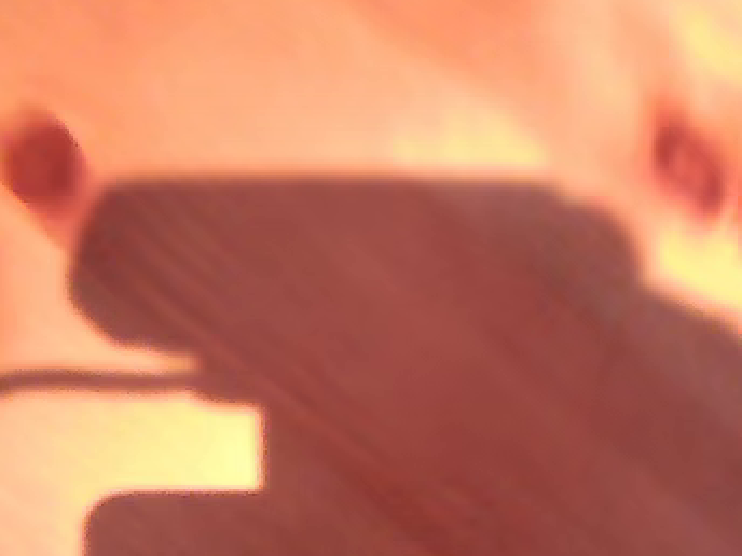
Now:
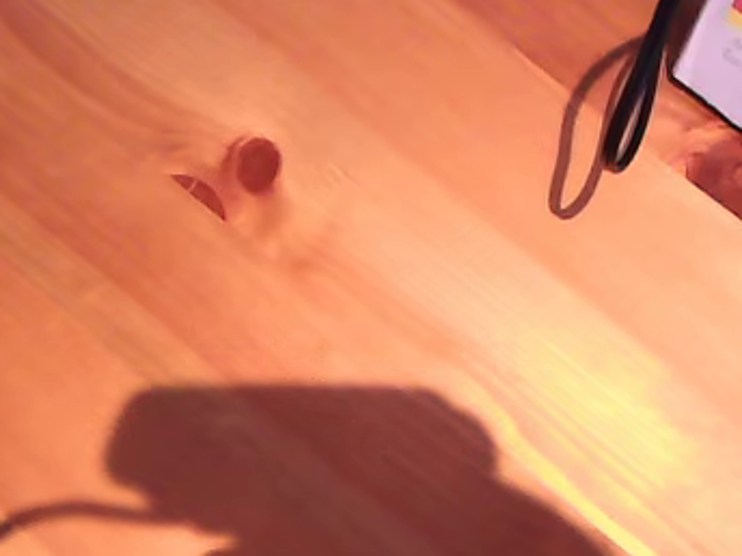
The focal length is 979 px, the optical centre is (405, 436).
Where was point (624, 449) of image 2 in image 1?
out of view
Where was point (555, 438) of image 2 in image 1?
out of view
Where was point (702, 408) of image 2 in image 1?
out of view
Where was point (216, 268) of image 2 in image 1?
out of view
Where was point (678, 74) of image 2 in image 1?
out of view
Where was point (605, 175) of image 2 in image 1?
out of view
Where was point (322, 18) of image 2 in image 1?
out of view
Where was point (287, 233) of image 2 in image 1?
out of view
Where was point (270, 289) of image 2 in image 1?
out of view
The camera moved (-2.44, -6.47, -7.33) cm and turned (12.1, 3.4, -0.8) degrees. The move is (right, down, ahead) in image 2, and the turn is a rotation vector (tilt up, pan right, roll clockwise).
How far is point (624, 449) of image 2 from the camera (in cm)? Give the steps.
Match in image 1: out of view, so can't triangulate
Depth by eye ≈ 25.6 cm
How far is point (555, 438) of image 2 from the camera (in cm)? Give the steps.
Match in image 1: out of view, so can't triangulate
Depth by eye ≈ 25.6 cm
